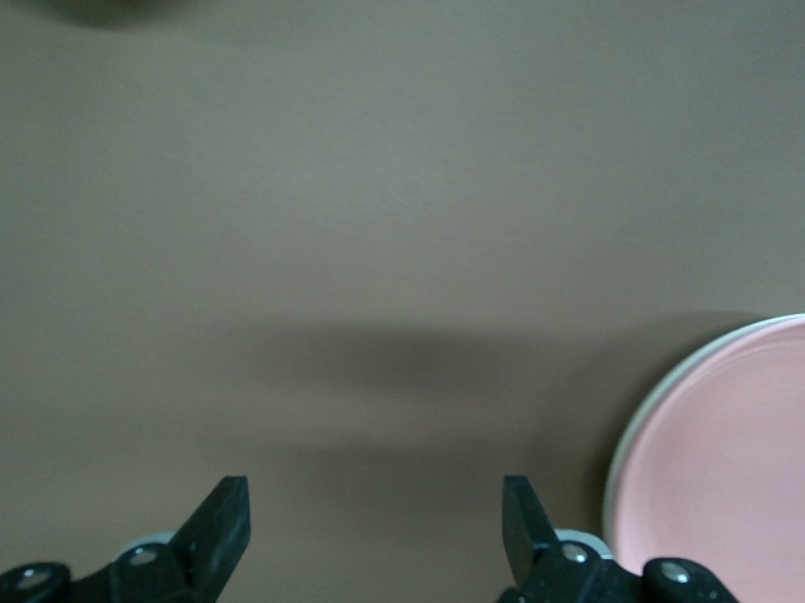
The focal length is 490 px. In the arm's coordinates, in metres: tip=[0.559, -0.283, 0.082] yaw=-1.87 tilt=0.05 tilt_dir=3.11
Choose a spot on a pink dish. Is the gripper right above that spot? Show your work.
Pink dish: at (706, 489)
Going straight down, the gripper lands at: (384, 404)
Gap right in the image ≈ 0.163 m
Gap up in the image ≈ -0.044 m
Image right, in the arm's axes = (cos(yaw), sin(yaw)) = (cos(-1.87), sin(-1.87)) = (-0.295, -0.956)
Image up, in the arm's axes = (-sin(yaw), cos(yaw)) = (0.956, -0.295)
Move = gap right × image right + gap up × image up = 0.163 × (-0.295, -0.956) + (-0.044) × (0.956, -0.295) = (-0.090, -0.143) m
Goal = tip + move = (0.559, -0.283) + (-0.090, -0.143) = (0.469, -0.426) m
Length of the move = √((-0.090)² + (-0.143)²) = 0.169 m
Lined up (within 0.02 m)? 0.169 ≥ 0.02, so no
